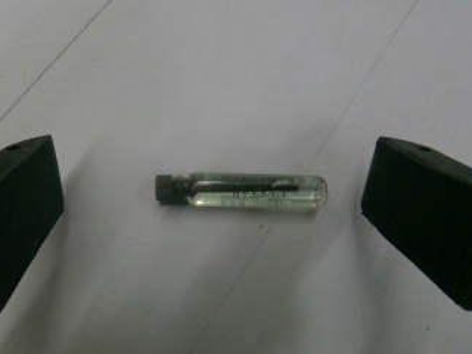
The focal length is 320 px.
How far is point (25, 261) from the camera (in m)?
0.072
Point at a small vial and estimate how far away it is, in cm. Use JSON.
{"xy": [208, 189], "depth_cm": 9.8}
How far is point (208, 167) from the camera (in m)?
0.106
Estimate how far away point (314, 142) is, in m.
0.110
